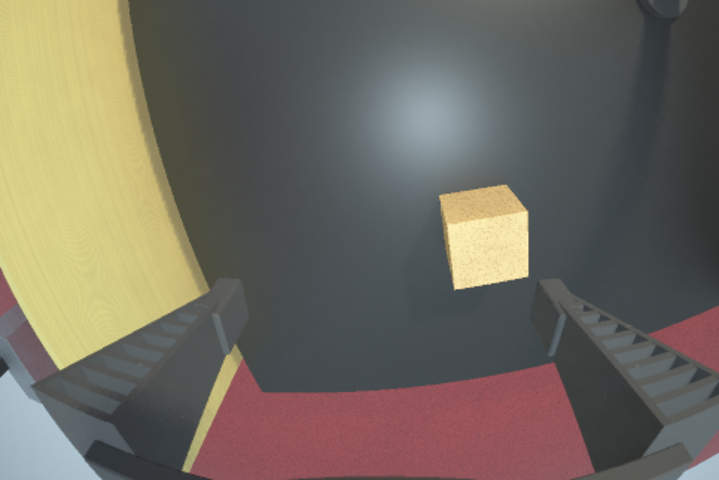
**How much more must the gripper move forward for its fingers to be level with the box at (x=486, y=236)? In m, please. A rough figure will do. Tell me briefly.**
The box at (x=486, y=236): 0.26 m.

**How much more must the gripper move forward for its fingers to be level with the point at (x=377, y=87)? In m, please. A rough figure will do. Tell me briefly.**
The point at (x=377, y=87): 0.34 m.

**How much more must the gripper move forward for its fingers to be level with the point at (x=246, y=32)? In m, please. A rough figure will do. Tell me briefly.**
The point at (x=246, y=32): 0.35 m.

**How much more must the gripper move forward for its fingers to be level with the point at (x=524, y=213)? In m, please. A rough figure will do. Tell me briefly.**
The point at (x=524, y=213): 0.25 m.

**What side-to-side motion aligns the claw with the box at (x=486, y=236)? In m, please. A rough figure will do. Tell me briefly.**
0.10 m to the right, more or less.

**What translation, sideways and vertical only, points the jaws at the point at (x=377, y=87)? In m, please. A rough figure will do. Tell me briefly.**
0.01 m to the left and 0.05 m up.

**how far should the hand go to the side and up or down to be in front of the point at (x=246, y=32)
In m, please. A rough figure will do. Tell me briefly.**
Translate 0.18 m to the left and 0.13 m up.

